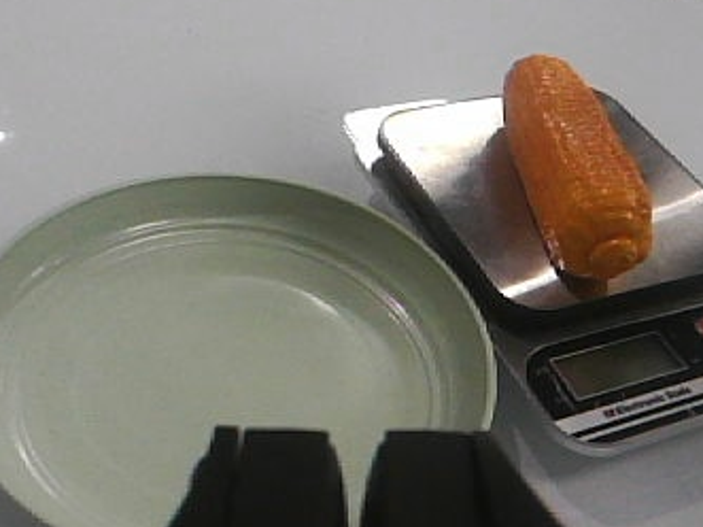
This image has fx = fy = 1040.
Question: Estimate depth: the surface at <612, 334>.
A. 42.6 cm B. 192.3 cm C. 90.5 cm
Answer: A

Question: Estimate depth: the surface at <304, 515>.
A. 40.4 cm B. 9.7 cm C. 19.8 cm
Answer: B

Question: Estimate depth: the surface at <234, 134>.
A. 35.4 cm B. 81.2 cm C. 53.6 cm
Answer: C

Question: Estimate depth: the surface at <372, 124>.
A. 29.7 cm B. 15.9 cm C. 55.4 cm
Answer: C

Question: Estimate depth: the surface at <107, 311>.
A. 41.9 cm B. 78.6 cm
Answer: A

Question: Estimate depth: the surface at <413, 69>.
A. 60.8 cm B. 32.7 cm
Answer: A

